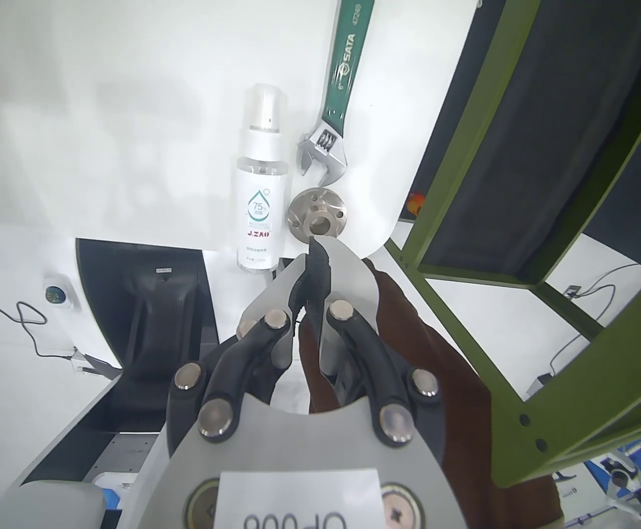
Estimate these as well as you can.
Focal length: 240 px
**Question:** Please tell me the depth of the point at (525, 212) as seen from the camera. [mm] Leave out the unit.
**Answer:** 481

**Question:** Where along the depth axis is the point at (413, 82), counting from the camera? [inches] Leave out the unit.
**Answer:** 6.9

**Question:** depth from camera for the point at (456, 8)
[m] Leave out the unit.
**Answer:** 0.151

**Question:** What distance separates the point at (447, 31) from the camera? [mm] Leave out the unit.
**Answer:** 159

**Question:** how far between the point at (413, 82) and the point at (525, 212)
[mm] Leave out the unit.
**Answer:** 488

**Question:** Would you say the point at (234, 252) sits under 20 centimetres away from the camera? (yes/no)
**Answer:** No

